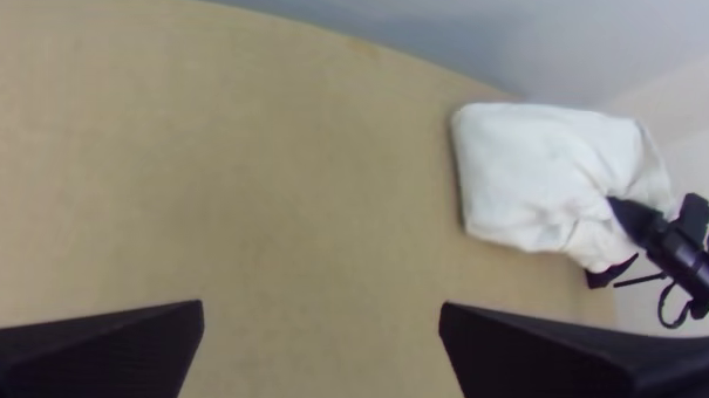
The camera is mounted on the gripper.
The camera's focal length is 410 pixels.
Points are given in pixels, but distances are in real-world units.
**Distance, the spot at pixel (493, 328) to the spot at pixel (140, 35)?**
About 32.8 cm

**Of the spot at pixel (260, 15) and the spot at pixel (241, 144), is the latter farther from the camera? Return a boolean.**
False

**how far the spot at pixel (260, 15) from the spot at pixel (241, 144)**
About 14.8 cm

